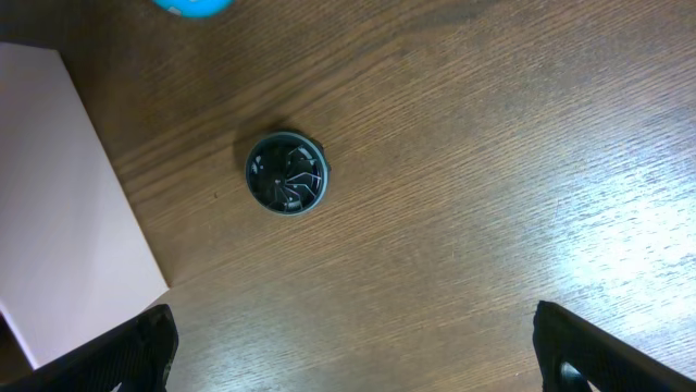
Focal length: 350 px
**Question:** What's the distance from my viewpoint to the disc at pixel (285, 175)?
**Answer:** It's roughly 8.6 inches from the lens.

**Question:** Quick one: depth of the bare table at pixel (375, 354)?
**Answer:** 10.7 inches from the camera.

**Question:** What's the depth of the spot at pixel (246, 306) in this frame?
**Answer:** Approximately 10.8 inches.

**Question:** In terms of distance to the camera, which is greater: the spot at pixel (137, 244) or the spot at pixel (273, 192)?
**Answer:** That would be the spot at pixel (137, 244).

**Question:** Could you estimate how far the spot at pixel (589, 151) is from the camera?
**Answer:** That's 8.4 inches.

